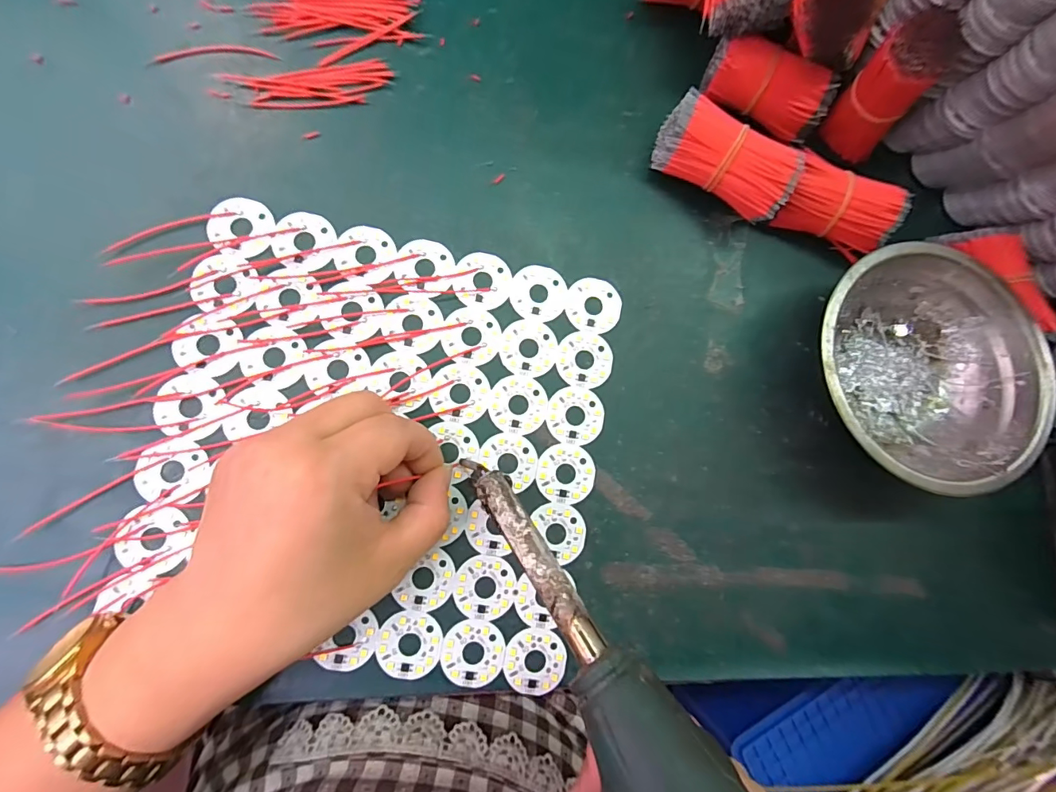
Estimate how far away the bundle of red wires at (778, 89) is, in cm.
26.2
